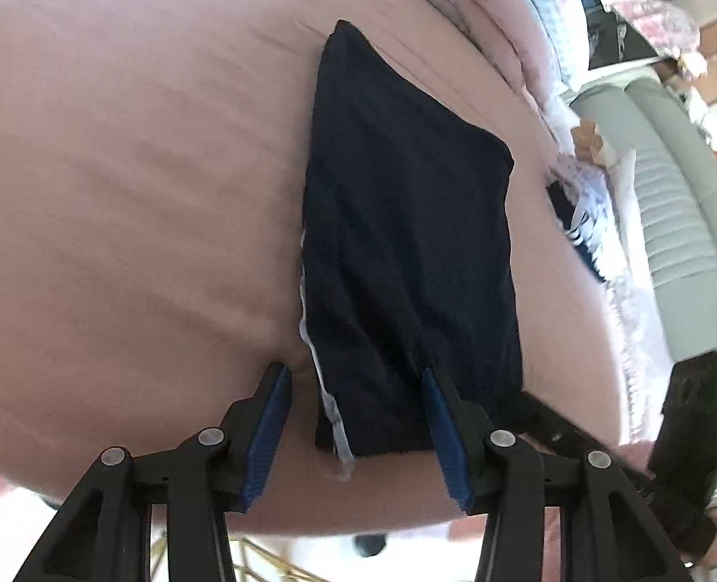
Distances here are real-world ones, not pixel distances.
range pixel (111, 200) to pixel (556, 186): 57.3cm
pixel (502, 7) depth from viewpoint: 50.0cm
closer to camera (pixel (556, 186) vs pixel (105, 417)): Pixel (105, 417)
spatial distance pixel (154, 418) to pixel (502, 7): 85.2cm
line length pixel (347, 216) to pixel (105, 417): 12.5cm
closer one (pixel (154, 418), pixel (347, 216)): Pixel (154, 418)
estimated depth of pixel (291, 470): 11.0cm
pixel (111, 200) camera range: 9.7cm
